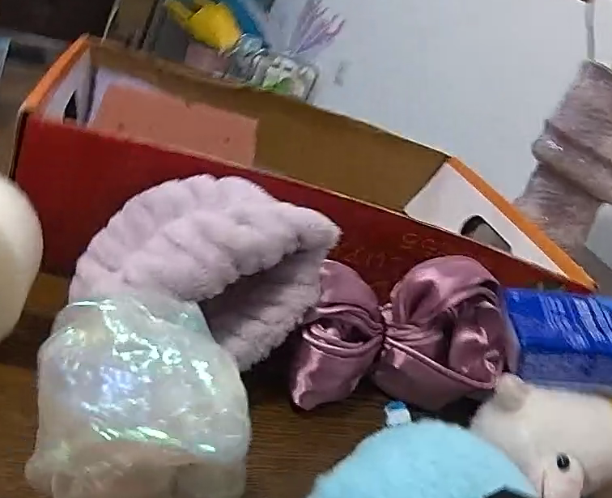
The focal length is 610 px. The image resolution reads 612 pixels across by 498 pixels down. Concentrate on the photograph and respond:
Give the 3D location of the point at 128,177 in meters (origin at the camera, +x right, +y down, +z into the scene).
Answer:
(-0.072, -0.031, 0.241)

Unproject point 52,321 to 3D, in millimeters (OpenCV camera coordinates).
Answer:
(-102, 25, 227)

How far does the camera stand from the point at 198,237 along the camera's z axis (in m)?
0.201

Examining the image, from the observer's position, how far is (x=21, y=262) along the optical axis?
0.600 feet

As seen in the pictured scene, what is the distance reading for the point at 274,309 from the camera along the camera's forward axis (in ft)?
0.721

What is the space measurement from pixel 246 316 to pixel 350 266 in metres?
0.083

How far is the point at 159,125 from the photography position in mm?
348

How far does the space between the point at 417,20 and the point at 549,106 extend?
661mm

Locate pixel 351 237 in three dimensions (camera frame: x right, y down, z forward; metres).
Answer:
(0.021, -0.005, 0.279)

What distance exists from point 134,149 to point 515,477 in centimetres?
18.9

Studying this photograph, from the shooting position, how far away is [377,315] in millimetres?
258

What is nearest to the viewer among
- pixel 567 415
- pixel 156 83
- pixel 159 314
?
pixel 159 314

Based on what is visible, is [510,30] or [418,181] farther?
[510,30]

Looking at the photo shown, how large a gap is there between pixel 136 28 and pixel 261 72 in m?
2.123

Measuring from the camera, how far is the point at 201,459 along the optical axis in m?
0.141

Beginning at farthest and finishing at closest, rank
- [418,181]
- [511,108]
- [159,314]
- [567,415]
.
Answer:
1. [511,108]
2. [418,181]
3. [567,415]
4. [159,314]

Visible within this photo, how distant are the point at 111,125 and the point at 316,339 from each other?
187mm

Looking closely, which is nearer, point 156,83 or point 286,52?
point 156,83

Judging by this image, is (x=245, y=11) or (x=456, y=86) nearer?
(x=456, y=86)

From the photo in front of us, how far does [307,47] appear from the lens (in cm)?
230.7

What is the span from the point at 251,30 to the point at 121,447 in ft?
8.246

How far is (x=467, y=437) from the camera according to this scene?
195 mm

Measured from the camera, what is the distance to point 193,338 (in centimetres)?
16.2
